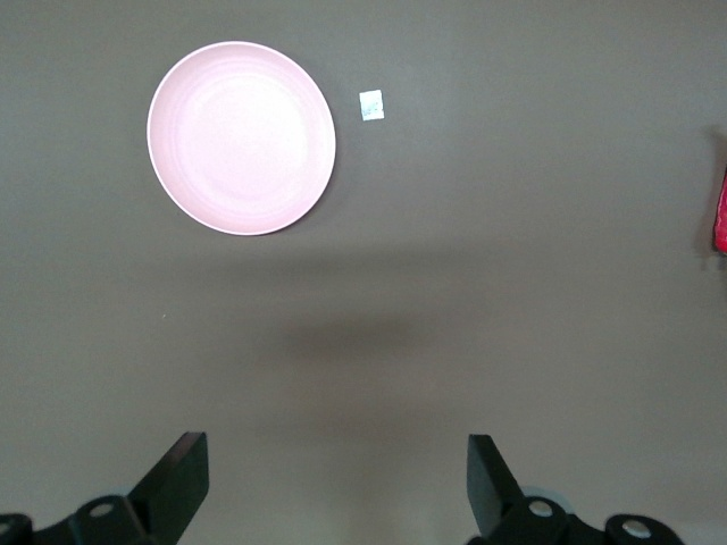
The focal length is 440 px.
Point to a small label.
Answer:
(370,106)
Point to a pale pink plate.
Answer:
(241,139)
